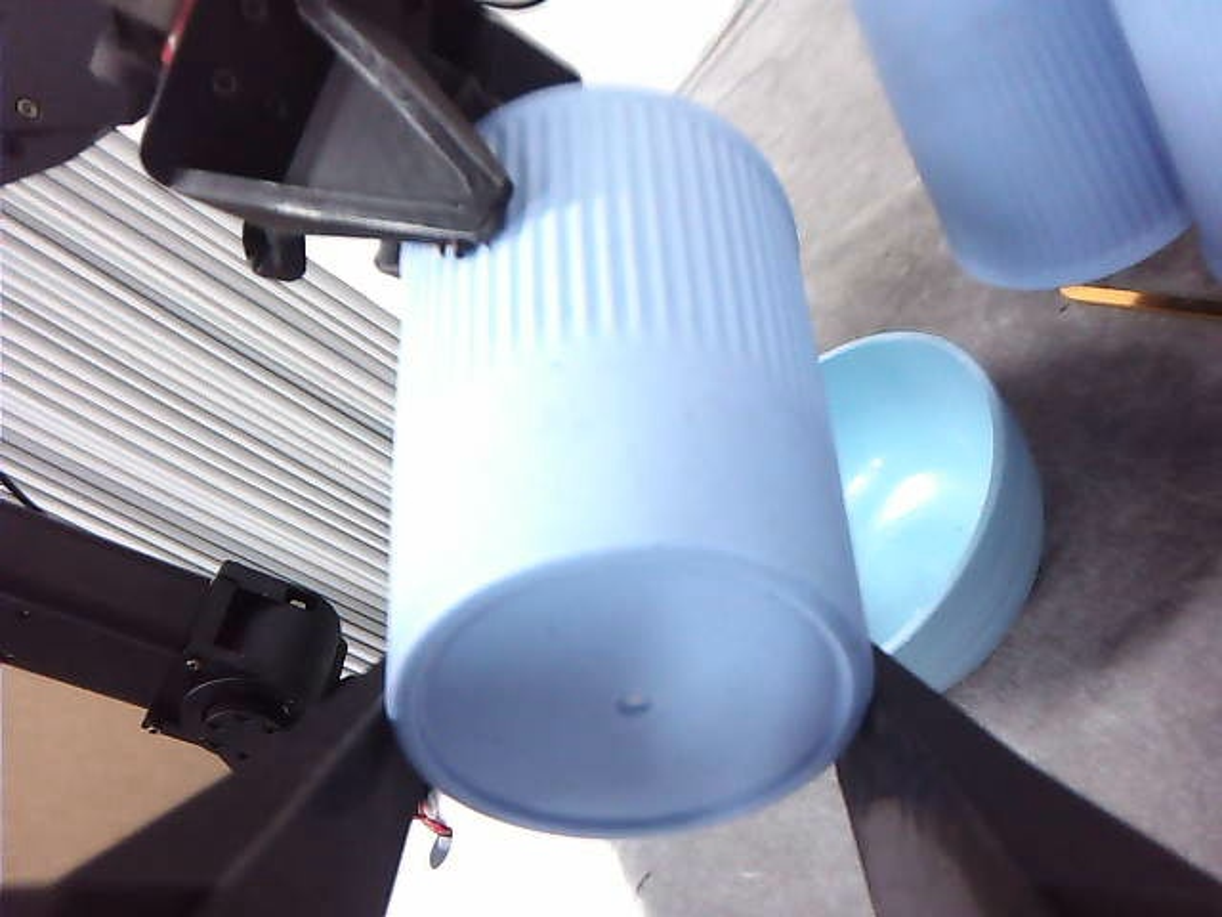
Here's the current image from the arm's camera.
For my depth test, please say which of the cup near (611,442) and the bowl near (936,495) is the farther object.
bowl

